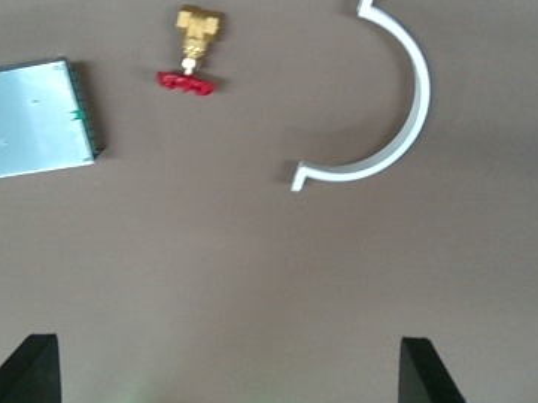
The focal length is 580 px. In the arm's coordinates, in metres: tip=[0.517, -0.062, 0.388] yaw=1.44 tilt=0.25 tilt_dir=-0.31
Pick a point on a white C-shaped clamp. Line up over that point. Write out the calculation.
White C-shaped clamp: pixel (339, 173)
Where the gripper would land: (272, 78)
Offset right in the image ≈ 0.062 m
Offset up in the image ≈ -0.087 m
Image right, in the arm's axes = (cos(yaw), sin(yaw)) = (cos(1.44), sin(1.44)) = (0.130, 0.991)
Image up, in the arm's axes = (-sin(yaw), cos(yaw)) = (-0.991, 0.130)
Move = offset right × image right + offset up × image up = 0.062 × (0.130, 0.991) + (-0.087) × (-0.991, 0.130) = (0.094, 0.050) m
Goal = tip + move = (0.517, -0.062) + (0.094, 0.050) = (0.611, -0.012) m
Distance to move = √(0.094² + 0.050²) = 0.106 m
Lined up already (within 0.02 m)? 0.106 ≥ 0.02, so no
